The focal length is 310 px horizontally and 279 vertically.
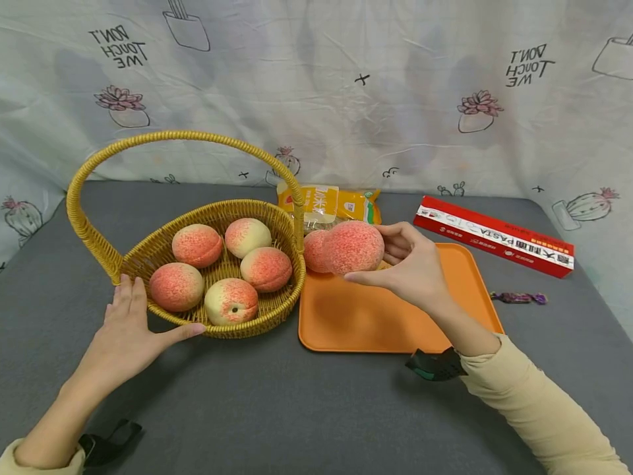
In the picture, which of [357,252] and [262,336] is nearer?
[357,252]

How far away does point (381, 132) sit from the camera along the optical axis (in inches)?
22.20

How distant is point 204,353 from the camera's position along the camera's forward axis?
0.434 metres

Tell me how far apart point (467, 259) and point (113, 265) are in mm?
556

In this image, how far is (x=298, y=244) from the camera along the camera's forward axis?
0.434 meters

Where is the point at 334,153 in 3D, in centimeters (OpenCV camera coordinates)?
(3.6, -18.5, 61.1)

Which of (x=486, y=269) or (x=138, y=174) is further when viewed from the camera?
(x=138, y=174)

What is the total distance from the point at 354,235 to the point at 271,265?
15.6 centimetres

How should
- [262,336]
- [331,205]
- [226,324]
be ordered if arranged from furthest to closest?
[331,205] > [262,336] > [226,324]

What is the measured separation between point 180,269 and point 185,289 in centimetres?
3.3

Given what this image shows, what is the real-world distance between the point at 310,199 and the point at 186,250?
0.810ft

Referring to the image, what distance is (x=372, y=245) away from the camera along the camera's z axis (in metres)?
0.337

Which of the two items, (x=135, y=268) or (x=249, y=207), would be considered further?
(x=249, y=207)

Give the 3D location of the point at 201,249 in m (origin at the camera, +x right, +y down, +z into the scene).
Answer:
(-0.174, 0.020, 0.467)

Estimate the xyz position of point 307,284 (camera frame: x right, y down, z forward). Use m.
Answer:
(-0.015, 0.087, 0.513)

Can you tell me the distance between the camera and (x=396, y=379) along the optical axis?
418 millimetres

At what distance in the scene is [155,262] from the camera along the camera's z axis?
0.484 metres

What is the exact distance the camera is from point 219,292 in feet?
1.310

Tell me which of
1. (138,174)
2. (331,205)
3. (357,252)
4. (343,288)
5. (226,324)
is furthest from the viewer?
(138,174)

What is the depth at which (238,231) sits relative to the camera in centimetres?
47.9

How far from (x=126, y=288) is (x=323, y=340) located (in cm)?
27.4

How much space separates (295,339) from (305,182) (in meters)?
0.355

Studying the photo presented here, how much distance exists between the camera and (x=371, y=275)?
0.325 meters
